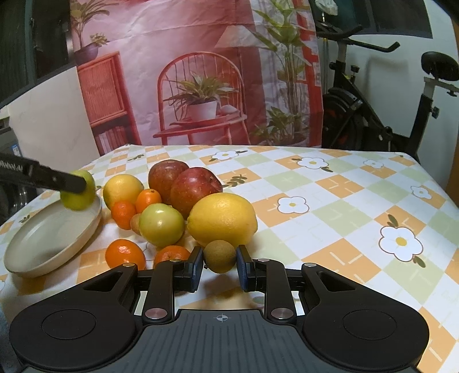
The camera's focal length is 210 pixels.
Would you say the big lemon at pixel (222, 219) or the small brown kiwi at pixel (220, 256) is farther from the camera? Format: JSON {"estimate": "big lemon"}
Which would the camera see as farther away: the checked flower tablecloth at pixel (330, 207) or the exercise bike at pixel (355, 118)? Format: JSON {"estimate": "exercise bike"}
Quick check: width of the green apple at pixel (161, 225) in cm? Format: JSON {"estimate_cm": 4.7}
